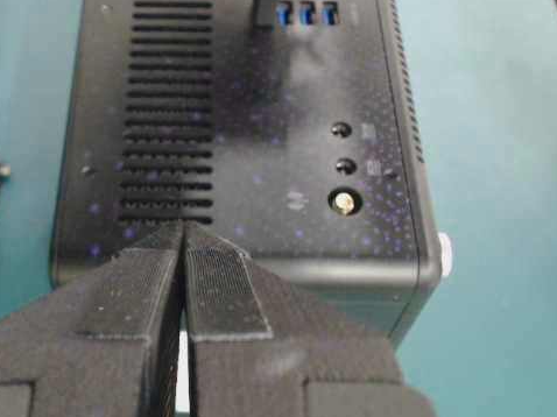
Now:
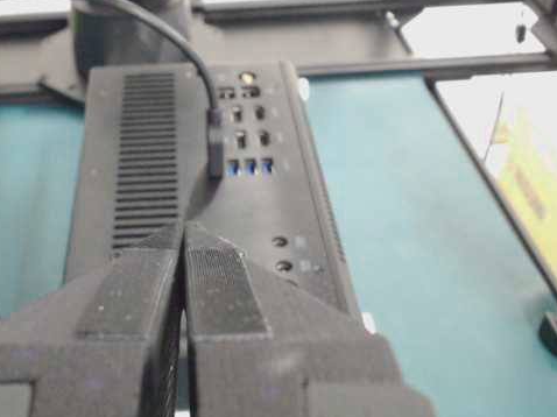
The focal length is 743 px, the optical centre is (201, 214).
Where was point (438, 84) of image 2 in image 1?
out of view
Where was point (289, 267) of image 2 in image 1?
[352, 167]
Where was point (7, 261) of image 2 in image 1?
[0, 72]
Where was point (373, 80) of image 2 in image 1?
out of view
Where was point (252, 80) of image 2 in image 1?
out of view
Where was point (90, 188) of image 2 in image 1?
[98, 32]
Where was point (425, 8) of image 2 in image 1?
out of view
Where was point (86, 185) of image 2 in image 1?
[93, 28]
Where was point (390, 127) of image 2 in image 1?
out of view
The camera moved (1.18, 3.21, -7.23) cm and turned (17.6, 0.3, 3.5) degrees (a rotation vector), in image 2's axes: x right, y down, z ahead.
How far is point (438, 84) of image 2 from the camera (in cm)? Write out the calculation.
Same point in image 1: out of view, so can't triangulate
Depth ≈ 79.9 cm
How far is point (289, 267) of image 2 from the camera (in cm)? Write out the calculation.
Same point in image 1: (352, 167)
Lens distortion: small
Corrected for the turn = (352, 167) rotated by (-17.6, -0.3, -3.5) degrees = (356, 389)
Disparity in y = 389 − 267 = 122 px
Pixels from centre = 389 − 214 = 175 px
Depth = (focal length × move down − pixels from centre × move ahead) ÷ disparity = (743 × 3.21 − 175 × (-7.23)) ÷ 122 = (2385.03 − (-1265.25)) ÷ 122 = 3650.28 ÷ 122 = 29.9 cm
